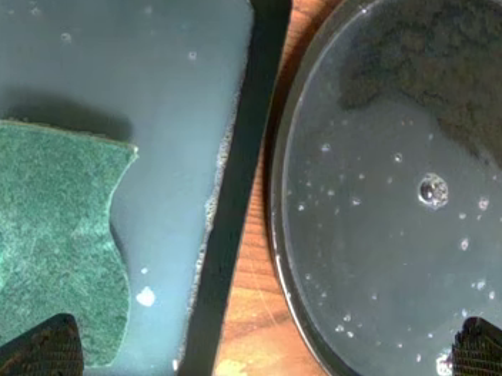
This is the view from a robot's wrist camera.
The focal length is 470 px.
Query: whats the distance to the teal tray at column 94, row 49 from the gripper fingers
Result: roughly 20.7 centimeters
